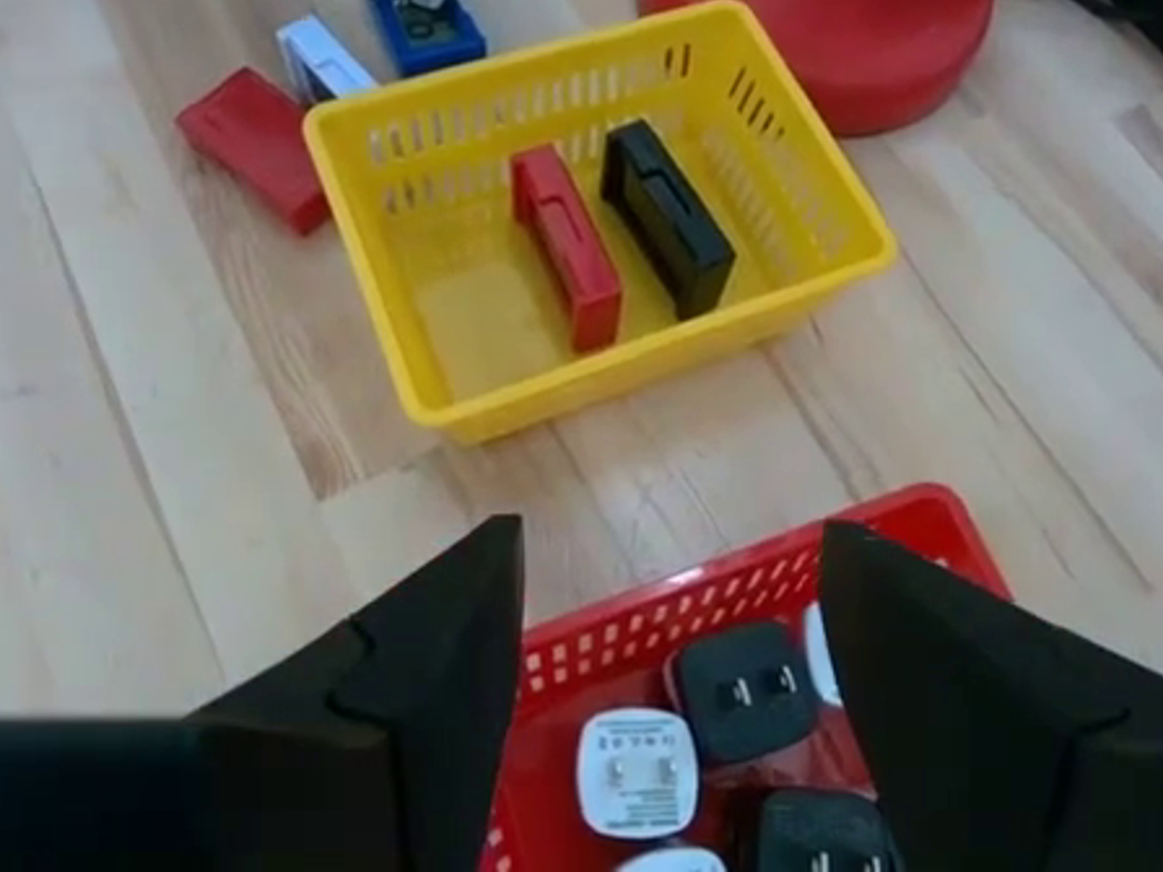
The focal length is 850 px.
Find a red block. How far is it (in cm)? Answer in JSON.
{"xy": [240, 123], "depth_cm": 30.1}
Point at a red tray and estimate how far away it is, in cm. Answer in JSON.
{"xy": [598, 652], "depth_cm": 22.6}
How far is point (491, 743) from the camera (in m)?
0.087
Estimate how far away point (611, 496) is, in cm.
27.6
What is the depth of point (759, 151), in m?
0.293
